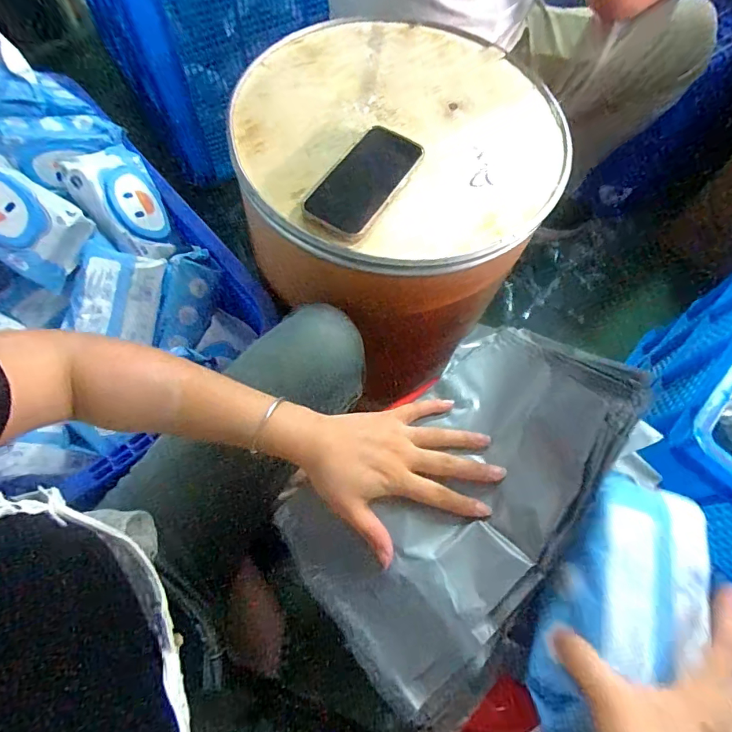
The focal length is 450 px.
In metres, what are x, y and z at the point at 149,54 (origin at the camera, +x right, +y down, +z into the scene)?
(-0.632, -0.909, 1.311)

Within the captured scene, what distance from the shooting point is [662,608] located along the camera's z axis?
32.0 cm

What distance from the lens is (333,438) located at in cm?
40.1

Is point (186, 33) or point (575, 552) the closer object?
point (575, 552)

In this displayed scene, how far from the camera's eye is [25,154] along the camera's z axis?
677 mm

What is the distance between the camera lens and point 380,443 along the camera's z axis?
0.404m

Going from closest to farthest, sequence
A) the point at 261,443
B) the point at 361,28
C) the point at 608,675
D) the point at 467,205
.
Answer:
the point at 608,675, the point at 261,443, the point at 467,205, the point at 361,28

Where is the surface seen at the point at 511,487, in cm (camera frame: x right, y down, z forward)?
(12.6, 10.5, 38.9)

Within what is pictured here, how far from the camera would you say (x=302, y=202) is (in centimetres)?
49.2

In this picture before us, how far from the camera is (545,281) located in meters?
1.200

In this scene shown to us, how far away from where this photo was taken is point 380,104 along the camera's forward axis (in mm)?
569

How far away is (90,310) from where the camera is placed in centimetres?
61.0

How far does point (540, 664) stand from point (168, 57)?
5.224 ft

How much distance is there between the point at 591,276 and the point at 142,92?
1.522 meters

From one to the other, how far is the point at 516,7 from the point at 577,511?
0.813 m

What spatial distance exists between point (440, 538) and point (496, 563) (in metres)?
0.048

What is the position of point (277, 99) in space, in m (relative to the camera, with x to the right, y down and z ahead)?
(-0.112, -0.336, 0.569)

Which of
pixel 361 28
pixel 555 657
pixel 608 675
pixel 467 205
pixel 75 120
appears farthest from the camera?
pixel 75 120

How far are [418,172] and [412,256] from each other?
4.75 inches

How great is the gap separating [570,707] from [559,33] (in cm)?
98.2

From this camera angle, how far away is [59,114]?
2.426 feet

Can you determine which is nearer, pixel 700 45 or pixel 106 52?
pixel 700 45

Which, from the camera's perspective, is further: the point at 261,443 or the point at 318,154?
the point at 318,154
